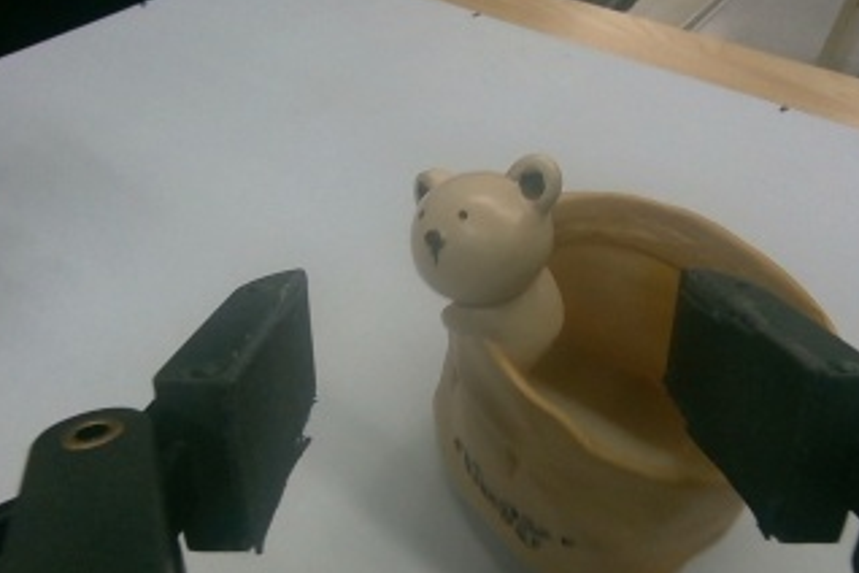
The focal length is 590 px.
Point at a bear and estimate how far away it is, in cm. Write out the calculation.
Pixel: (482, 225)
Endpoints: (417, 264), (547, 261)
Span in the image = √((547 − 417)² + (264 − 261)²) = 130 px
True span ≈ 2.4 cm
Depth = focal length × true span ÷ span in the image = 590 × 2.4 ÷ 130 = 10.9 cm
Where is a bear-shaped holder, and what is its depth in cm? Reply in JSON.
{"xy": [584, 477], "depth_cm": 10.5}
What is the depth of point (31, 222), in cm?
25.8
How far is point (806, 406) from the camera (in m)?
0.07
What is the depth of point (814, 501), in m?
0.07
